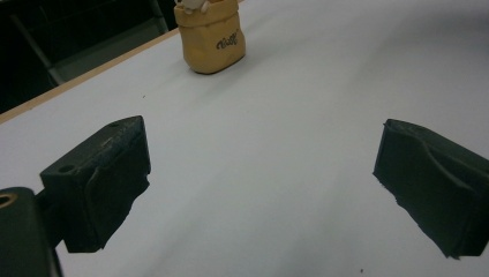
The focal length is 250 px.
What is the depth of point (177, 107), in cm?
27.8
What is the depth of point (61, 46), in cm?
139.5
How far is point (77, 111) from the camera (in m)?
0.32
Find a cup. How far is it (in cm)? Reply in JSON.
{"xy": [212, 37], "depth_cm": 29.4}
